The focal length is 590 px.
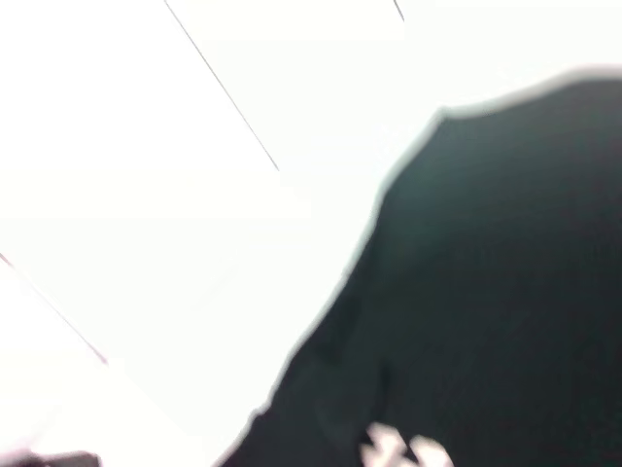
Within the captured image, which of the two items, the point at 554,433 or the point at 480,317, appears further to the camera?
the point at 480,317

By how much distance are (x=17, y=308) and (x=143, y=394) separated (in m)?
0.260

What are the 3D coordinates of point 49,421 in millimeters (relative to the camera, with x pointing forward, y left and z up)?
(731, 330, -230)

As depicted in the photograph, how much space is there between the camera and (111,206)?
0.844m

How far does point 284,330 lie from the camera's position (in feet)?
1.926

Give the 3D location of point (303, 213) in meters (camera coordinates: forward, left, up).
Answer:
(0.757, 0.017, 0.028)

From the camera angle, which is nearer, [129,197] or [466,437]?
[466,437]

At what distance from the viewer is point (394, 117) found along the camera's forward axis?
810 millimetres

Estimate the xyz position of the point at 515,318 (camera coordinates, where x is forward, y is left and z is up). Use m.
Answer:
(0.434, -0.145, -0.061)

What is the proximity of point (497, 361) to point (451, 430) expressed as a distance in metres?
0.059

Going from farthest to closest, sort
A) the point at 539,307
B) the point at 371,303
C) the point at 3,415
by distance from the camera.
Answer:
the point at 3,415 > the point at 371,303 > the point at 539,307

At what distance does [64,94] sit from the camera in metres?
0.789

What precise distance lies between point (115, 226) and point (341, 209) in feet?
1.150

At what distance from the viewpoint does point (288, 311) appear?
60.8 cm

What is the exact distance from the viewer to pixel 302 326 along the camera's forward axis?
0.574m

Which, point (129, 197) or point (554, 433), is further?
point (129, 197)

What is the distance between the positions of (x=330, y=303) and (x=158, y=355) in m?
0.244

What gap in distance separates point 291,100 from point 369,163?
11.97 inches

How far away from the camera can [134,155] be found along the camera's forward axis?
85.5cm

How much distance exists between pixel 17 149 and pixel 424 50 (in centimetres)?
60.0

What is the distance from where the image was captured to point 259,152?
0.973 meters

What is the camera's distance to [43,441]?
702 millimetres

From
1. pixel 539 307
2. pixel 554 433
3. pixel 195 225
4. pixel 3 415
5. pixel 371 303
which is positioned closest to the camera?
pixel 554 433
